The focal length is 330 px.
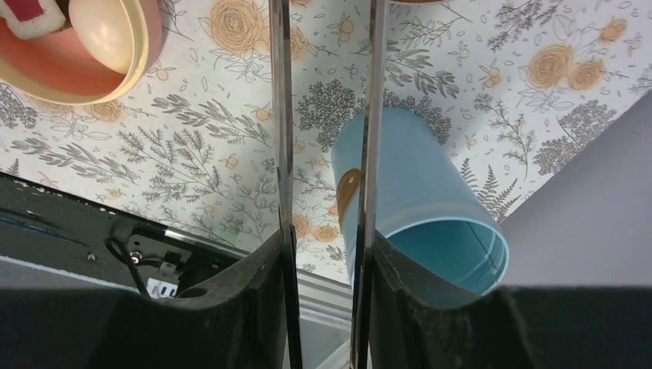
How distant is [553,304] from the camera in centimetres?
3.3

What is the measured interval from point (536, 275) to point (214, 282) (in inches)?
16.03

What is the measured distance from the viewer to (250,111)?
12.01 inches

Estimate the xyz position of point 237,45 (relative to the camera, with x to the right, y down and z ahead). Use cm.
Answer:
(-7.5, -11.7, 27.1)

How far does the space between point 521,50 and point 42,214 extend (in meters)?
0.505

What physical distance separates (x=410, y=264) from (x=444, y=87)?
0.255 metres

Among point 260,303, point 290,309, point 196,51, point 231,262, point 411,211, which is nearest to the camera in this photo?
point 260,303

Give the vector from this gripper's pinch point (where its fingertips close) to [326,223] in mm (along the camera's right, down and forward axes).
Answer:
(-2, 23, 245)

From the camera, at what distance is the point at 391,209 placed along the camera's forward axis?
206mm

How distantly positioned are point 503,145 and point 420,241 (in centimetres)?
14.6

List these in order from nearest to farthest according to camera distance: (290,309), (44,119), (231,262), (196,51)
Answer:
(290,309), (196,51), (44,119), (231,262)

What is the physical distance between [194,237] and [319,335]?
26.9 centimetres

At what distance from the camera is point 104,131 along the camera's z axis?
305mm

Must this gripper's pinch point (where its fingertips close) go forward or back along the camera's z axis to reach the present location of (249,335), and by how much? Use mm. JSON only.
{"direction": "back", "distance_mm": 86}

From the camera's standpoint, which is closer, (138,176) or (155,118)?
(155,118)

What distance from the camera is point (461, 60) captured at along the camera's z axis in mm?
293

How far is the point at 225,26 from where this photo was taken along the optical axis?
0.262 meters

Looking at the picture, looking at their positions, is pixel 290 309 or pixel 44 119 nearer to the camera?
pixel 290 309

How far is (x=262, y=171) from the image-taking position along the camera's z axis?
1.131 ft

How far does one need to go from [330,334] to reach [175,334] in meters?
0.539

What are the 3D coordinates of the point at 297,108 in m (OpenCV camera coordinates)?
(-0.029, -0.074, 0.307)

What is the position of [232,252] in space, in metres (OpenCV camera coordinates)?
(-0.119, 0.079, 0.411)

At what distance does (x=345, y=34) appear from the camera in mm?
273

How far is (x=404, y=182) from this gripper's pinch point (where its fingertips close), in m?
0.093

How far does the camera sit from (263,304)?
0.251 feet

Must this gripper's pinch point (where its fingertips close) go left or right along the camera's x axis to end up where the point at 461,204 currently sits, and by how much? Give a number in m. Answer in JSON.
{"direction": "right", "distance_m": 0.080}

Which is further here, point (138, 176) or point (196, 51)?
point (138, 176)
